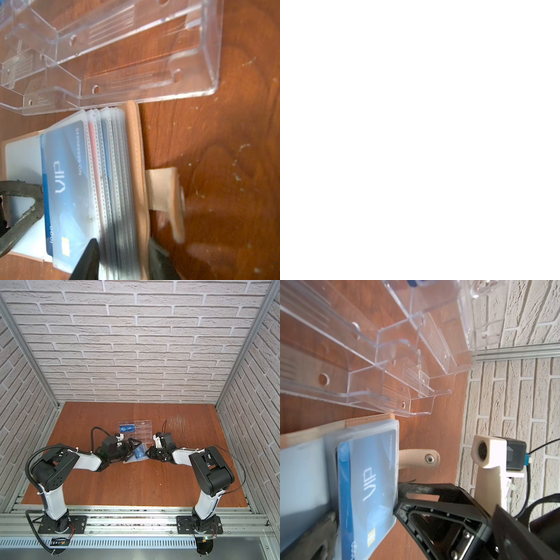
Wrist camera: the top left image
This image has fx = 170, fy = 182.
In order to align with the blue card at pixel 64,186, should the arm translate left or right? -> left
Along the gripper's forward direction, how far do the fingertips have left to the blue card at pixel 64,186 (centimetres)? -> approximately 1.8 cm
